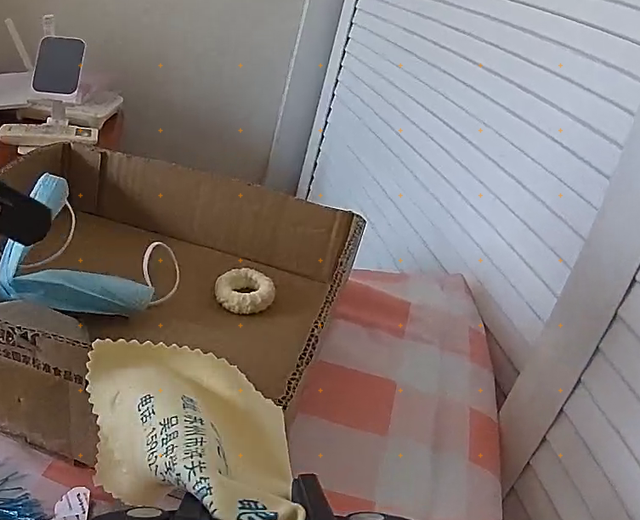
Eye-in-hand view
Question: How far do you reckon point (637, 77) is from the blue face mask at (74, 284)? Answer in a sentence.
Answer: A straight line from point (637, 77) to the blue face mask at (74, 284) would be 0.397 m long.

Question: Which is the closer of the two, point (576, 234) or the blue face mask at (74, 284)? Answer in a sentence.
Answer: Point (576, 234) and the blue face mask at (74, 284) differ in depth, and the closer of them is the blue face mask at (74, 284).

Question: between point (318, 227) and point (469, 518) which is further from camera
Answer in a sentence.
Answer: Between point (318, 227) and point (469, 518), the more distant from the lens is point (318, 227).

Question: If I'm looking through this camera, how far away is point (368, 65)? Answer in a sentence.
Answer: The distance between the camera and point (368, 65) comes out to 0.909 m.

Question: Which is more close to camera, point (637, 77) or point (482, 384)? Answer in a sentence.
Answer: Between point (637, 77) and point (482, 384), the one that comes first in depth is point (637, 77).

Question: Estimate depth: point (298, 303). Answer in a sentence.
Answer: The estimated depth of point (298, 303) from the camera is 0.465 m.

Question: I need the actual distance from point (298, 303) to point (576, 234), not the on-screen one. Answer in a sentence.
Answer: The straight-line distance between point (298, 303) and point (576, 234) is 0.216 m.

